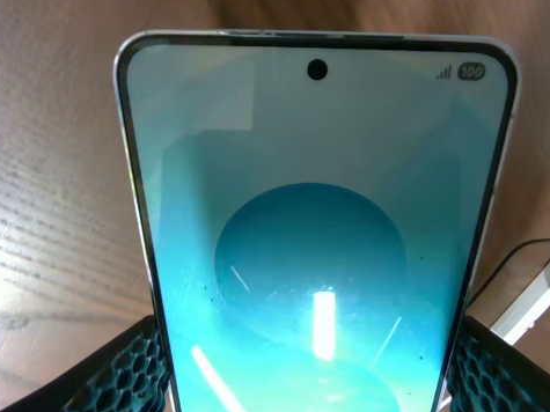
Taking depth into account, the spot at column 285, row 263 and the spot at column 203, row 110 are 35 millimeters apart.
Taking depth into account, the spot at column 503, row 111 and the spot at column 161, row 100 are 60 millimeters apart.
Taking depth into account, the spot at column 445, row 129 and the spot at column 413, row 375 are 61 millimeters apart.
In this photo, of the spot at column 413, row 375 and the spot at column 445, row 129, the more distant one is the spot at column 413, row 375.
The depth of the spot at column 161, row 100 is 69 millimeters.
